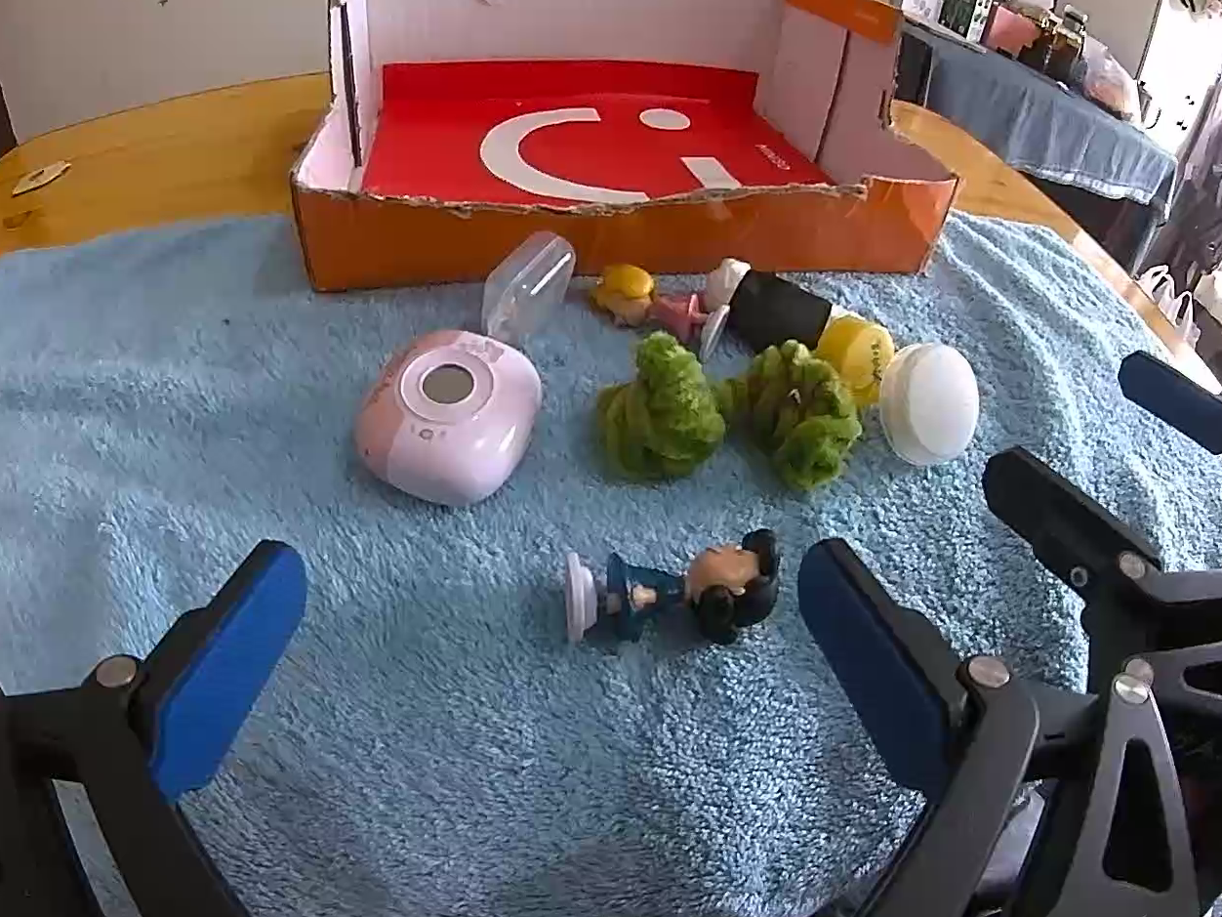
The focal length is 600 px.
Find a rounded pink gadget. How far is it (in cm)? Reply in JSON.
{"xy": [443, 429], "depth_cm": 14.7}
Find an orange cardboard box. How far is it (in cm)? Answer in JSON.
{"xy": [812, 45], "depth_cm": 31.0}
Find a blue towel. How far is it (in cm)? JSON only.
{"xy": [443, 781], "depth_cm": 10.5}
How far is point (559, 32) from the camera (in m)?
0.340
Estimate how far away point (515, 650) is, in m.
0.129
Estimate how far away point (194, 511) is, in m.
0.146
